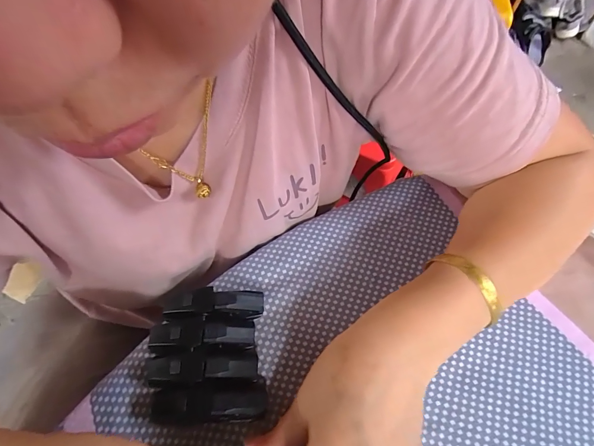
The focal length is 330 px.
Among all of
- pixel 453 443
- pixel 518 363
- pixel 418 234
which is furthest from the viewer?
pixel 418 234

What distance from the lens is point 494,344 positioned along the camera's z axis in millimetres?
231

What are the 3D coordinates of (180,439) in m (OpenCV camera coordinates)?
(-0.074, 0.139, 0.208)

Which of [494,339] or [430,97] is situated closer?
[430,97]

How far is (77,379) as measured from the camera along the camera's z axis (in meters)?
0.317

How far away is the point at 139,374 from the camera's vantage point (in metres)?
0.227

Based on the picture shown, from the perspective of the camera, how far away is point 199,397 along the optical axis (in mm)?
205

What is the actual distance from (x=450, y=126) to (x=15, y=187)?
26.6cm

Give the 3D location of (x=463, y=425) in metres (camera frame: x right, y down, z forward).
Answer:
(0.109, 0.132, 0.206)

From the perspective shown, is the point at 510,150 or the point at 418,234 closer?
the point at 510,150

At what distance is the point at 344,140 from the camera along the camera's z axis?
24.3 cm

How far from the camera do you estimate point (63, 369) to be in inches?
12.46

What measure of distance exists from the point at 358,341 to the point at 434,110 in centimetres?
15.2

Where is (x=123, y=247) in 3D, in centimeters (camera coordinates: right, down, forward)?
(-11.9, 1.7, 23.1)

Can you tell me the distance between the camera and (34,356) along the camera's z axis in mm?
315

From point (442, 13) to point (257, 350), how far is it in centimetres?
23.9

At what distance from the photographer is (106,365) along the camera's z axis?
342mm

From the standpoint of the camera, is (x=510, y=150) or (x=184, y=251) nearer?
(x=510, y=150)

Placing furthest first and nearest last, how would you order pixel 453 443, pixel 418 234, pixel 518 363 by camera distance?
pixel 418 234, pixel 518 363, pixel 453 443

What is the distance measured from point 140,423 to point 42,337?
0.194 metres

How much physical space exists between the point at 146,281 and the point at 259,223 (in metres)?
0.102

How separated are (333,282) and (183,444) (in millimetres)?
148

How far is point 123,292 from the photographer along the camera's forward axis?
11.37 inches
